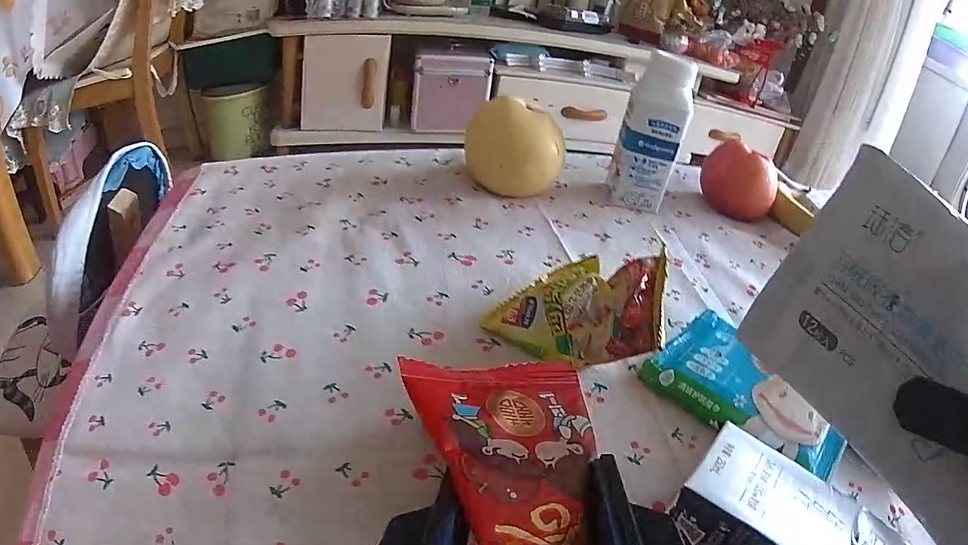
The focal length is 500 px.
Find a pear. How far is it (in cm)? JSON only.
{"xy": [514, 145], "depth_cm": 34.9}
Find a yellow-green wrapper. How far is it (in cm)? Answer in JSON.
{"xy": [556, 319], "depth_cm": 25.3}
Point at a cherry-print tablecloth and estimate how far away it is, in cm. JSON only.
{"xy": [279, 319], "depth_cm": 24.6}
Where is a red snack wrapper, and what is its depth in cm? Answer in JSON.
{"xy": [515, 449], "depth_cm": 11.2}
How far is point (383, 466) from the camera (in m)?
0.196
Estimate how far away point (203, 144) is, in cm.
125.3
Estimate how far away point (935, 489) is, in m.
0.124
